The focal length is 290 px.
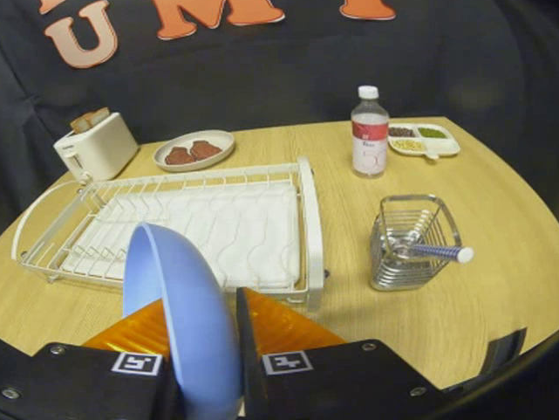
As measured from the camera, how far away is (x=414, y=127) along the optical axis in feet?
1.88

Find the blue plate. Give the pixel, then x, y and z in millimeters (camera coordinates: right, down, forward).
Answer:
[187,322], at (-30, 46, 90)

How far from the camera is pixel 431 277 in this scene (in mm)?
286

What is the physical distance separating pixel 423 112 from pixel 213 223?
0.66m

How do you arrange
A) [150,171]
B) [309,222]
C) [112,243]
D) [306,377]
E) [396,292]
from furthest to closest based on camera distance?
[150,171] > [112,243] > [396,292] > [309,222] > [306,377]

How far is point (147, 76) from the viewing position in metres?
0.64

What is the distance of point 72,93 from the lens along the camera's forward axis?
66.8 cm

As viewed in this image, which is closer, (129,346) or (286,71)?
(129,346)

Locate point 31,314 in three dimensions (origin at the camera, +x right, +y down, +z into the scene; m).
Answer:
(-0.378, 0.210, 0.300)

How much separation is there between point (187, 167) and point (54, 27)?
0.70 metres

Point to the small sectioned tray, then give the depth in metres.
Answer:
(424, 140), 0.535 metres

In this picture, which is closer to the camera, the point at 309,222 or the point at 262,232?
the point at 309,222

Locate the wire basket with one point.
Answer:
(412, 244)

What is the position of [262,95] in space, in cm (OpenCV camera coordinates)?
(-3.0, -33.4, 68.1)

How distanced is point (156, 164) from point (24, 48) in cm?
75.6

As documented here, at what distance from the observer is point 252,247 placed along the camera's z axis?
397 mm

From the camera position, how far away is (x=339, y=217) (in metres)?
0.43

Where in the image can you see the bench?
[477,322]

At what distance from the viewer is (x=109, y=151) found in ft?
1.86

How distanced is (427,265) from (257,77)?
61.2cm

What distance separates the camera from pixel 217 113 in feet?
2.38
